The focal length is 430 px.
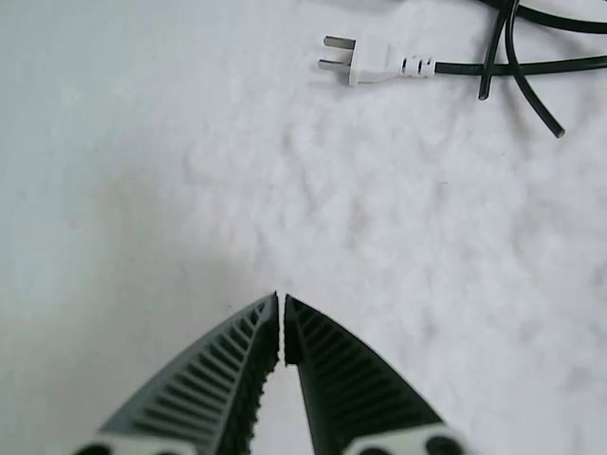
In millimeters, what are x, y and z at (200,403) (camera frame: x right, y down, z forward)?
(-21, 35, 86)

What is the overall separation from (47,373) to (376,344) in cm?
14.5

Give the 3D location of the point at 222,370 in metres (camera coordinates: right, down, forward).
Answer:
(-0.018, 0.032, 0.096)

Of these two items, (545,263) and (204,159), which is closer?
(545,263)

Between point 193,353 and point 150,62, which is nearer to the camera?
point 193,353

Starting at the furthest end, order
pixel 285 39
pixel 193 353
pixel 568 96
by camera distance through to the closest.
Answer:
pixel 285 39
pixel 568 96
pixel 193 353

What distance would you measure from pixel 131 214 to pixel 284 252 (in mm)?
78

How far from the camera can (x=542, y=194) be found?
0.566 ft

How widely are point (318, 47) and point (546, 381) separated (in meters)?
0.174

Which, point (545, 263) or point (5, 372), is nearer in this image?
point (545, 263)

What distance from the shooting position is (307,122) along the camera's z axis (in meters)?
0.201

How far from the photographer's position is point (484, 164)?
180 millimetres

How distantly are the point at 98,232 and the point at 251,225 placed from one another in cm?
7.7

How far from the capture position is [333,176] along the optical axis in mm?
192

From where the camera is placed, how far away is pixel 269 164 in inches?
7.85

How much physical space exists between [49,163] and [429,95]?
0.630 feet

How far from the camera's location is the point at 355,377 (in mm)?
96

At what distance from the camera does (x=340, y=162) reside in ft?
0.632

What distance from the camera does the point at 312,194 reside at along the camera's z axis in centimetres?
19.1

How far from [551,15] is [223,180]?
0.536 ft

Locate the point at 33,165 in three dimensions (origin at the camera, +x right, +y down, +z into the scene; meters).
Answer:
(-0.141, -0.032, 0.225)

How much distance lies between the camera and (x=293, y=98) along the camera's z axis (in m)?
0.206

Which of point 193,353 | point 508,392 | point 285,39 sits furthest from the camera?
point 285,39
